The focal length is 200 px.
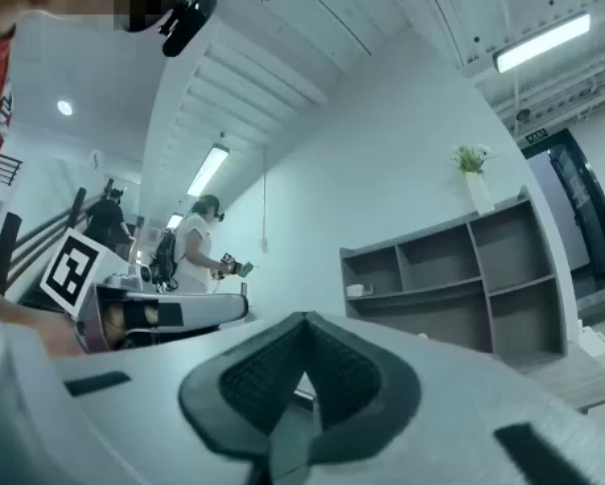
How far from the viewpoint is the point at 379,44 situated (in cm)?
115.9

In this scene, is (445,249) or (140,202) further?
(140,202)

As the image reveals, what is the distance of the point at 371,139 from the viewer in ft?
3.81

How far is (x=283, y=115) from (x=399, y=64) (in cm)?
134.7

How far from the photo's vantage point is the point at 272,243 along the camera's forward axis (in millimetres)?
1827

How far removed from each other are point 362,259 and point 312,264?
0.43 meters

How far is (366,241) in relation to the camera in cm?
111.2

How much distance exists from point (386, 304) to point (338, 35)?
6.691ft

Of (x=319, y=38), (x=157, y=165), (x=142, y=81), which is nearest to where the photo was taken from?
(x=319, y=38)

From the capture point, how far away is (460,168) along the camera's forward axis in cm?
68.1

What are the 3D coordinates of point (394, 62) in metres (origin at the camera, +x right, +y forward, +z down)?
(0.699, 1.058, -1.327)

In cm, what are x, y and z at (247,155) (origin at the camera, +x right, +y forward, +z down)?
(-77.0, 254.6, -120.0)

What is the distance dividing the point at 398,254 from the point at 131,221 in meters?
4.99

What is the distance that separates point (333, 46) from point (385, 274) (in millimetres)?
1866

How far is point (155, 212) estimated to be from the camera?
3817mm

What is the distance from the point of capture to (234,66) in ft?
4.50

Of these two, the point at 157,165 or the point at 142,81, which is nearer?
the point at 142,81

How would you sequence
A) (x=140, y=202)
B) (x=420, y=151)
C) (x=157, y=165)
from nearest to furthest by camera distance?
(x=420, y=151)
(x=157, y=165)
(x=140, y=202)

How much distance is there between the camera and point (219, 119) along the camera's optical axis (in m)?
1.93

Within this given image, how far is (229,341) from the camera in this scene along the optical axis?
0.268 ft

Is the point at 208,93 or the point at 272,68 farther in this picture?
the point at 208,93

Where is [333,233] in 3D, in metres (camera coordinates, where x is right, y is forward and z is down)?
(0.205, 1.304, -0.059)

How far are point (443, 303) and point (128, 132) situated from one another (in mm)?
3541
